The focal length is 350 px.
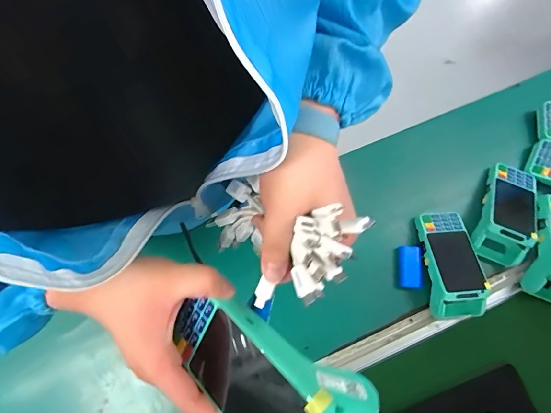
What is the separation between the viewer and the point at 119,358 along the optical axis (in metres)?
0.562

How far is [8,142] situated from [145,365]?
216 mm

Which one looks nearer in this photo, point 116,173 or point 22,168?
point 22,168

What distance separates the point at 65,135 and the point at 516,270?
2.228 ft

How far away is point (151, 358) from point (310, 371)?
0.377ft

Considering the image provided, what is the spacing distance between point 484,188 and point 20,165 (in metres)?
0.673

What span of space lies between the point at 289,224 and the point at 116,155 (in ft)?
0.643

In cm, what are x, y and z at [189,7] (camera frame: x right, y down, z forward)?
(-7.2, -16.8, 29.7)

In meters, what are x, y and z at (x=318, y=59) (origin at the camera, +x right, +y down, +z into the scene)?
(0.031, -0.105, 0.249)

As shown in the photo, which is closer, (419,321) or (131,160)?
(131,160)

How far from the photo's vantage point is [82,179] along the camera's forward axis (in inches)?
12.85

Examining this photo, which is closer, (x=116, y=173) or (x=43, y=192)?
(x=43, y=192)

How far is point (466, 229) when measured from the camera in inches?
23.32

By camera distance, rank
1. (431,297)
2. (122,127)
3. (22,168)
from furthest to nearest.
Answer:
(431,297) → (122,127) → (22,168)

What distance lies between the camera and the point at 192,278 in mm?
270

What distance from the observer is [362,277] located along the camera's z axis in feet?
2.072

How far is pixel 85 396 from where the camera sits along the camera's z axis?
0.552m

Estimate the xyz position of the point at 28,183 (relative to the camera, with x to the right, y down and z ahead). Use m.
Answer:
(-0.211, -0.020, 0.301)

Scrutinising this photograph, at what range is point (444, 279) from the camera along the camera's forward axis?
539mm

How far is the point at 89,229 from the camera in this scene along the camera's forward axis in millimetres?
287

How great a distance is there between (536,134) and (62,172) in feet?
2.536

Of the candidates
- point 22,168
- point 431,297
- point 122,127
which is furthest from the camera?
point 431,297

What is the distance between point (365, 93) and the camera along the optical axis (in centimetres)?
27.1
